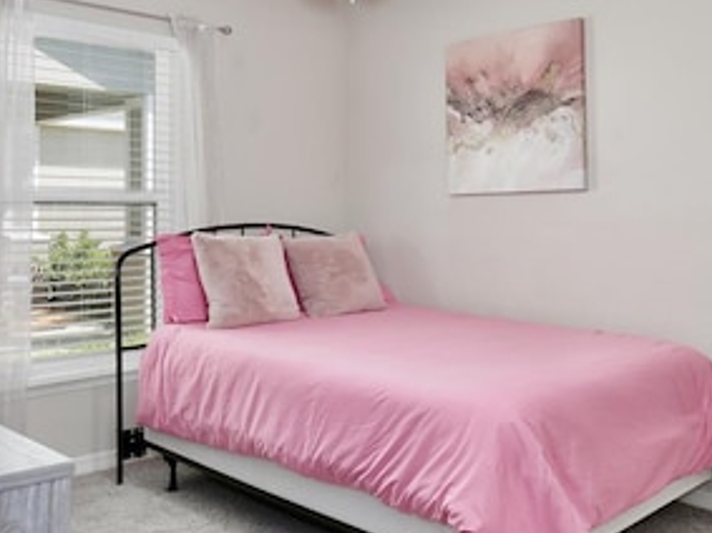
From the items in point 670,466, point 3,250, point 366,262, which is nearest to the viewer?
point 670,466

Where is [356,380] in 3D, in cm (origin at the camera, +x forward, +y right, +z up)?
(270, 0, -37)

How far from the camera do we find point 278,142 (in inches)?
177

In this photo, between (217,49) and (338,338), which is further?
(217,49)

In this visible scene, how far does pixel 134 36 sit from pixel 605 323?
8.59 feet

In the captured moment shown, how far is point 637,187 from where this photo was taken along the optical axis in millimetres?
3512

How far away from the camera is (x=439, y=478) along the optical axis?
7.73 ft

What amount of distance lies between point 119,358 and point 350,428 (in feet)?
4.87

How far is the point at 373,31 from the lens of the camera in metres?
4.59

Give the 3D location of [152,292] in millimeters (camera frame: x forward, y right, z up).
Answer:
(4058, -1009, -121)

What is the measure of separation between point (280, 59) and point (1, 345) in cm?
209

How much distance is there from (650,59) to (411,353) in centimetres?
169

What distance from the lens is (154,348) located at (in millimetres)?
3581

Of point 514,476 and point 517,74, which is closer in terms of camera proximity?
point 514,476

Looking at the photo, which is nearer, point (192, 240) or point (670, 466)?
point (670, 466)

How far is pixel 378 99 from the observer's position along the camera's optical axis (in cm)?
460

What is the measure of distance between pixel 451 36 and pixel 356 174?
1.03 metres

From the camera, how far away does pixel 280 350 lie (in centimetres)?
309

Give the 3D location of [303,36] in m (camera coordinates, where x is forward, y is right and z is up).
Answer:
(4.56, -0.30, 1.33)

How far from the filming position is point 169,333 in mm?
3553

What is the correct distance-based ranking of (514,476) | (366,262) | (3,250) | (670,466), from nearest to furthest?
1. (514,476)
2. (670,466)
3. (3,250)
4. (366,262)

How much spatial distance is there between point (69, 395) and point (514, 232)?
87.6 inches

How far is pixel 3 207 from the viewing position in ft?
11.3
